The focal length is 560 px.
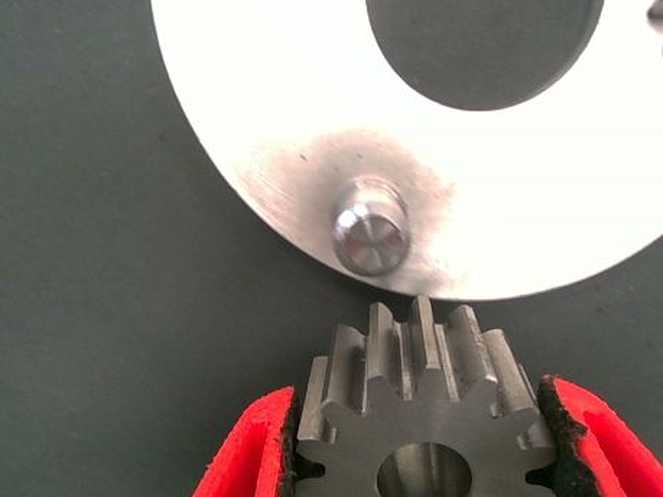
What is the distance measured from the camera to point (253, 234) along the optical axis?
13.6 centimetres

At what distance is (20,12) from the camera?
126mm

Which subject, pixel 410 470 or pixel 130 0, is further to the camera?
pixel 130 0

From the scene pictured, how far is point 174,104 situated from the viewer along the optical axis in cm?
12.9

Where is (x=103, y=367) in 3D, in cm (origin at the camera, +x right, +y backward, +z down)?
(-5.9, -14.6, 3.1)

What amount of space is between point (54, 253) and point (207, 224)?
0.038 meters

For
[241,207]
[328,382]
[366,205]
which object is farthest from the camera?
[241,207]

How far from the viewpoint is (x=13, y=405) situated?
0.149 m

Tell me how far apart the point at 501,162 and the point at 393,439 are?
7.0 centimetres

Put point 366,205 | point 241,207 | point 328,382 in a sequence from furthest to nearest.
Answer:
point 241,207
point 366,205
point 328,382

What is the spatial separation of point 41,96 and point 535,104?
0.361 feet

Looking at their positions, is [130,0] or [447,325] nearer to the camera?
[447,325]

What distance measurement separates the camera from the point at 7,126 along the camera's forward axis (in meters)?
0.132

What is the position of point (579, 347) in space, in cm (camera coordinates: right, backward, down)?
(6.5, -14.0, 2.6)

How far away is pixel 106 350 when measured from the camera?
14.5 centimetres

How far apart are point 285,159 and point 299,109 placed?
11mm

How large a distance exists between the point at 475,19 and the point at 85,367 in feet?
0.417

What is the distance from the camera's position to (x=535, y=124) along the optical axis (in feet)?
0.398

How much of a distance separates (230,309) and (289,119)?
50 millimetres

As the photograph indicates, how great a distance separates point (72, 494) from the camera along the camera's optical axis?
6.13 inches

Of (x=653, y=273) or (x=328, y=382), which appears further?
(x=653, y=273)

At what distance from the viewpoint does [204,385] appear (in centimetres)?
14.7

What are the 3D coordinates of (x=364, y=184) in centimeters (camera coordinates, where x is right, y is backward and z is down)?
(0.8, -12.4, -1.4)
